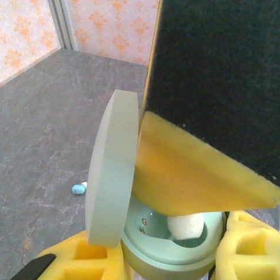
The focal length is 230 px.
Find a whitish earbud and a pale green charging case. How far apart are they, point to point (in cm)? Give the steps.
Whitish earbud: pixel (186, 226), depth: about 7.5 cm
Pale green charging case: pixel (170, 256), depth: about 7.4 cm
Gap in the image plane: about 1.1 cm
Depth gap = 7.5 - 7.4 = 0.1 cm
Total distance = sqrt(gap in the image plane^2 + depth gap^2) = sqrt(1.1^2 + 0.1^2) = 1.1 cm
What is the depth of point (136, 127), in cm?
6.2
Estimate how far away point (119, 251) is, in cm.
6.7
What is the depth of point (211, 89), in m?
0.038
